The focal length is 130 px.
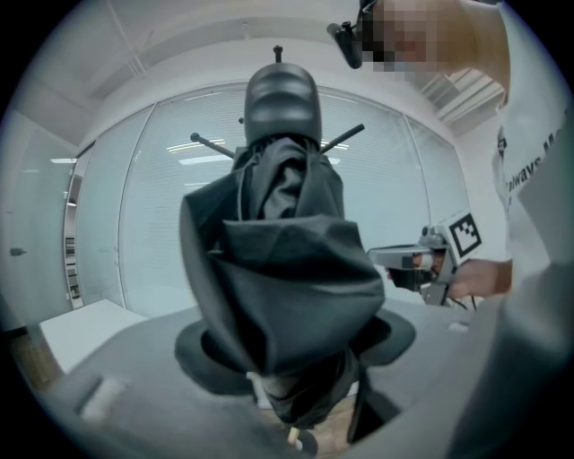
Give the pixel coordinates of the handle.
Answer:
[280,98]

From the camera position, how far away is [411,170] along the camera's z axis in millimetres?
831

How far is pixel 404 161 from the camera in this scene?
0.82 metres

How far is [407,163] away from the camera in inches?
32.77
